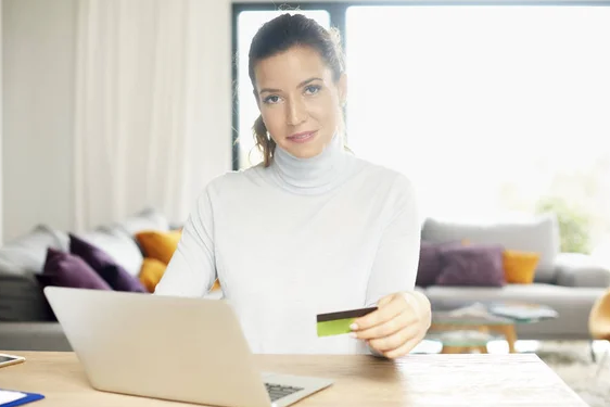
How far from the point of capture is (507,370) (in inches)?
49.0

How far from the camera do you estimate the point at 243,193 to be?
168 centimetres

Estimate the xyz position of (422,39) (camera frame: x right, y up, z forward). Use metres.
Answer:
(0.97, 1.34, 6.27)

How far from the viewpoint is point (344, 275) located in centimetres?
156

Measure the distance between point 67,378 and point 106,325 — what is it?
230 millimetres

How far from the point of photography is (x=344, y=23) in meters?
5.98

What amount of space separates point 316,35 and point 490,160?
542cm

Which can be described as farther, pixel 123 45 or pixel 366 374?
pixel 123 45

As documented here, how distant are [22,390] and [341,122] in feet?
3.13

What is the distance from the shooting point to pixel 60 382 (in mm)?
1196

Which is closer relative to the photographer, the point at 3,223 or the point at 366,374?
the point at 366,374

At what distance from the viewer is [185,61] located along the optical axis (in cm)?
586

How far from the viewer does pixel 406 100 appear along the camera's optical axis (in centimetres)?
643

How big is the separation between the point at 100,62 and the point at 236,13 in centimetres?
112

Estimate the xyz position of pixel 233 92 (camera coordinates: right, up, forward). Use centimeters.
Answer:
(-55, 86, 596)

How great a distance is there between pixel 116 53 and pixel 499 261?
324 centimetres

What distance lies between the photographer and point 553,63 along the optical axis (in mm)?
6682

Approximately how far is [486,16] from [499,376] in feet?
17.7

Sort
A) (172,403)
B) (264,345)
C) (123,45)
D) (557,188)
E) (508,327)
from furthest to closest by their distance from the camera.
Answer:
1. (557,188)
2. (123,45)
3. (508,327)
4. (264,345)
5. (172,403)

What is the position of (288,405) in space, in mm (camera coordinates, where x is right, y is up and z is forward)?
(-23, -272, 1034)

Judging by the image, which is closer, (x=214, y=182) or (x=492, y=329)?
(x=214, y=182)

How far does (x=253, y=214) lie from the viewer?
1.65 m

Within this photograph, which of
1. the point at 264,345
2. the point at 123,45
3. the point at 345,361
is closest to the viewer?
the point at 345,361
